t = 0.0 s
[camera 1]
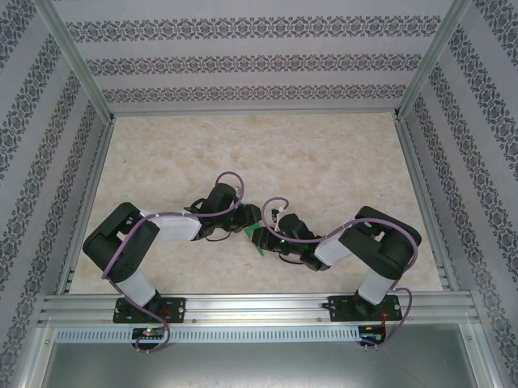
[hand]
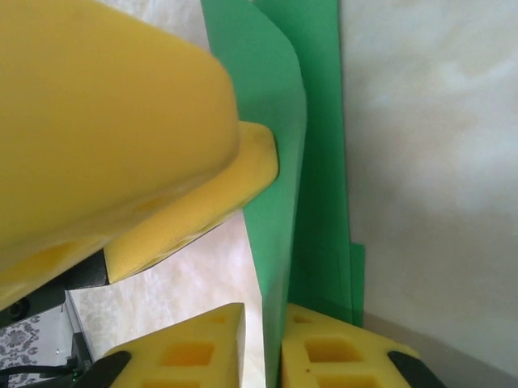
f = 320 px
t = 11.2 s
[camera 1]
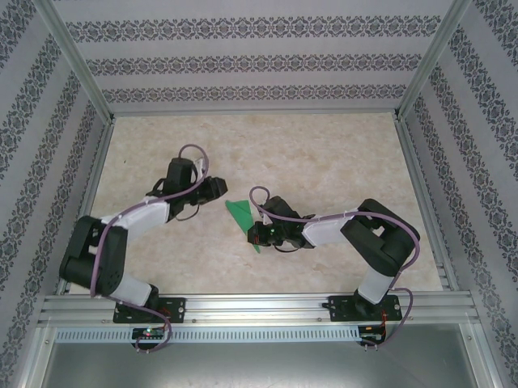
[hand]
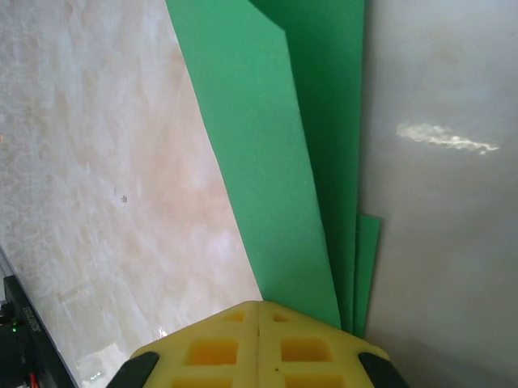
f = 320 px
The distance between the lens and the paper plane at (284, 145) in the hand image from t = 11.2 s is 2.9 inches.
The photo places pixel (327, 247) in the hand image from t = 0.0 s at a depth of 3.6 inches.
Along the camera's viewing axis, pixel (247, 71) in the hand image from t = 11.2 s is 3.0 inches out.
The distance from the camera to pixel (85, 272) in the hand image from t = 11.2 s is 7.9 inches.
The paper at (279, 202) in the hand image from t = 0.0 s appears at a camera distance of 3.8 inches.
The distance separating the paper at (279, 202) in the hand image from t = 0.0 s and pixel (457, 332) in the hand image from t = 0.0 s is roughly 2.1 inches.
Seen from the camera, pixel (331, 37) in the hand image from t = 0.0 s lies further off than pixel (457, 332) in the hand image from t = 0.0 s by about 1.0 inches.
